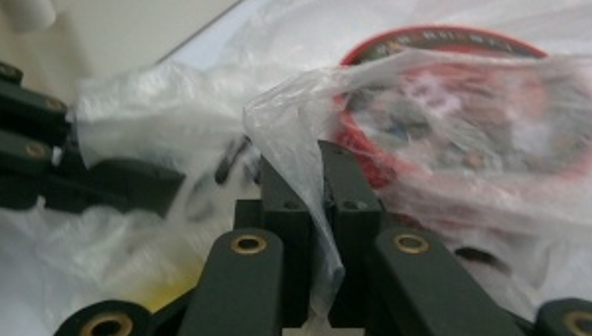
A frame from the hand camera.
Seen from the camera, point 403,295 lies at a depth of 63 millimetres.
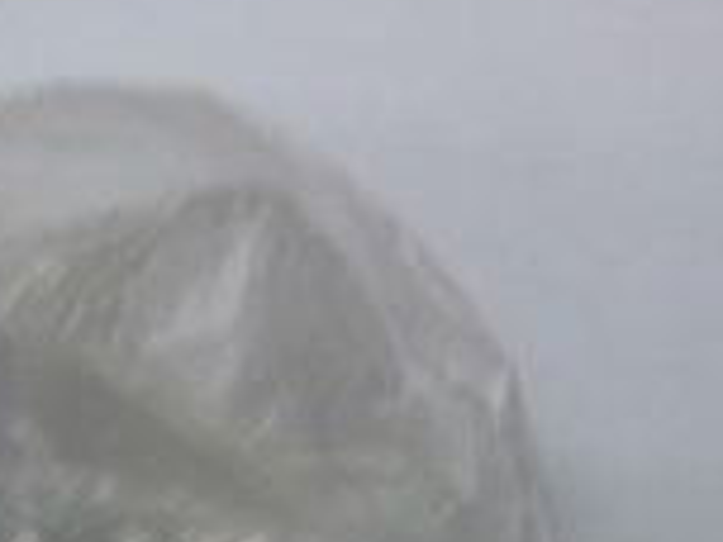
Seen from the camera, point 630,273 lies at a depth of 287 millimetres.
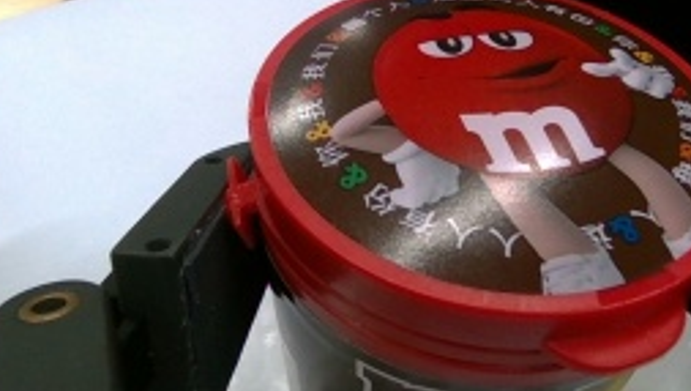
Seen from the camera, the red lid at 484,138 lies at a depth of 77 millimetres.
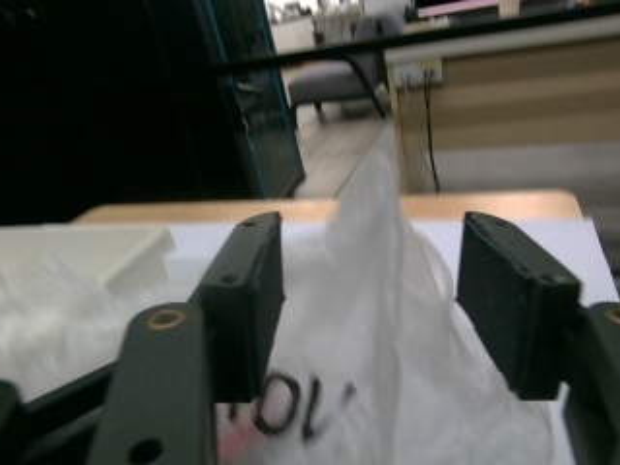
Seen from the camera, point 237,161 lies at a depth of 1701 millimetres.
